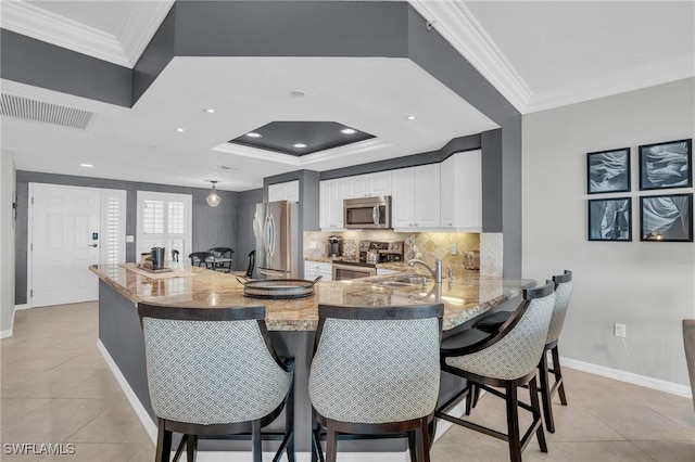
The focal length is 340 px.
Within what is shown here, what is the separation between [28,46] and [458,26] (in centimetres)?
277

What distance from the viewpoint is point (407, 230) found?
4473 mm

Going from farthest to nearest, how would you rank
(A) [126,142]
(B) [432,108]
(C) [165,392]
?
(A) [126,142] > (B) [432,108] > (C) [165,392]

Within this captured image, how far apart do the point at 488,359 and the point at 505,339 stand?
0.44 ft

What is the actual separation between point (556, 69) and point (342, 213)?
10.6 ft

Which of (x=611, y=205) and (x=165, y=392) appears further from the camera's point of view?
(x=611, y=205)

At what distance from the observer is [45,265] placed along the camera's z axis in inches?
236

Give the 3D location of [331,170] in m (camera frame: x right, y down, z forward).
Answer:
(-0.25, -0.98, 5.48)

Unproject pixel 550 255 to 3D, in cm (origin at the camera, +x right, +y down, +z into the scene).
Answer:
(201, 24, 336)

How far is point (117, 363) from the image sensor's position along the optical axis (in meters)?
3.06

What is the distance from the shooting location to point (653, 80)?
2.81 metres

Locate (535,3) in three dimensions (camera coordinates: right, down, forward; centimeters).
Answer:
(115, -139, 207)

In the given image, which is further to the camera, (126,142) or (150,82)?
(126,142)

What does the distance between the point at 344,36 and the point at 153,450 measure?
2685 mm

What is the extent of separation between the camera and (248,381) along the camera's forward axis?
1.33m

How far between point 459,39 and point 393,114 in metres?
0.74

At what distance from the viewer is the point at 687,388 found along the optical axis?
2684 millimetres

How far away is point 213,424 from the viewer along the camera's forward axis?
1.34 metres

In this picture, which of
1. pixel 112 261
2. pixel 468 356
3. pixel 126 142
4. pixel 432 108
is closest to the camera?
pixel 468 356

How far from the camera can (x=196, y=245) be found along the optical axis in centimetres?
788

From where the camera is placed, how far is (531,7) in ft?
6.87

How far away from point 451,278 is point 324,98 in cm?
170
